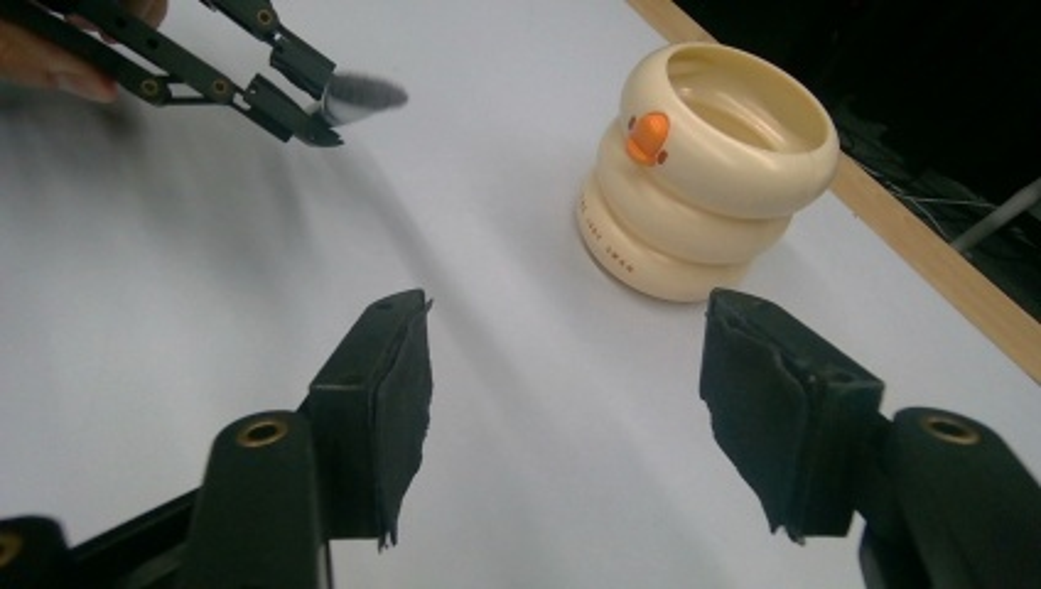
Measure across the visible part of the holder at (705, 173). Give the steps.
True size ≈ 12.9 cm
Opposite edges: (647, 293), (762, 62)
Size in the image = √((762 - 647)² + (293 - 62)²) = 258 px
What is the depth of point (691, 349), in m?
0.277
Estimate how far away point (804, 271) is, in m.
0.334
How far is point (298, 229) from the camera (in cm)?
26.4
